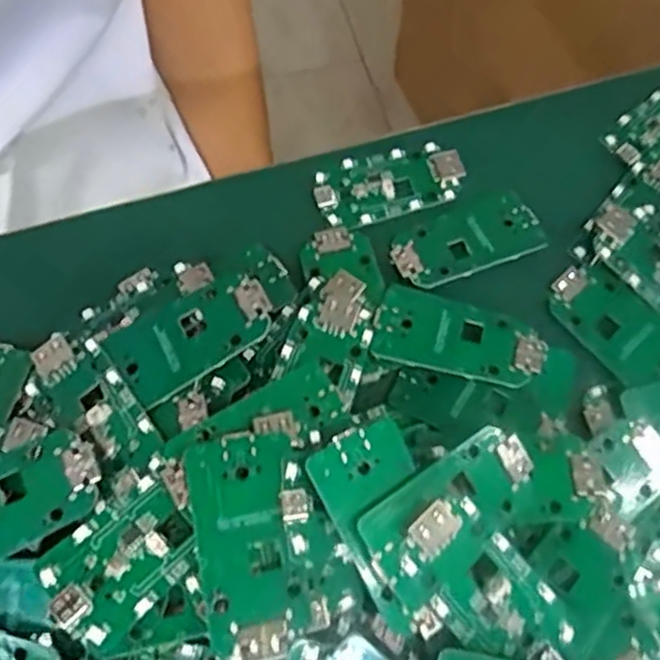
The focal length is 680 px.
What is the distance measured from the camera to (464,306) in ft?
0.85

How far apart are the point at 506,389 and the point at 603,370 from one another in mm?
43

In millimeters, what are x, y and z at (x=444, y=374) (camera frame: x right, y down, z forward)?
(43, 16, 249)

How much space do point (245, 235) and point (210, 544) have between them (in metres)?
0.12

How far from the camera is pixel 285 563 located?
0.20 metres

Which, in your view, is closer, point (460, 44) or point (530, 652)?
point (530, 652)

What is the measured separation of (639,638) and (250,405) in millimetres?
146

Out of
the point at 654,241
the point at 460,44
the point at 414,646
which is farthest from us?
the point at 460,44

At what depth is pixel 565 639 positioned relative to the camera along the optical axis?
0.21 meters

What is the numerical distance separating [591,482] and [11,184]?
1.055 feet

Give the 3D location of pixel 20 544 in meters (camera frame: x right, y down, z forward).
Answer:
(-0.094, 0.066, 0.220)

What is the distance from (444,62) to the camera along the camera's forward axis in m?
0.65

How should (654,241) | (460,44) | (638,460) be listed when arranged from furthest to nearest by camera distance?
(460,44) > (654,241) > (638,460)

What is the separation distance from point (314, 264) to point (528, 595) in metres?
0.14

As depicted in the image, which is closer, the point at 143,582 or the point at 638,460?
the point at 143,582

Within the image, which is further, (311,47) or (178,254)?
(311,47)

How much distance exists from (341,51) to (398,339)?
1.03 meters

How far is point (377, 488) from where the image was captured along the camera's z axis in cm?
20.8

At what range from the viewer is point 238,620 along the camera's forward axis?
0.20 metres

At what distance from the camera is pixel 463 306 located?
25.9cm

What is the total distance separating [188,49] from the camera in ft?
1.30

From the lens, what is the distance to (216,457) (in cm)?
21.0

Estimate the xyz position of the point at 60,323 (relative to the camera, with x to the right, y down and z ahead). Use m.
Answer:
(-0.099, -0.003, 0.261)
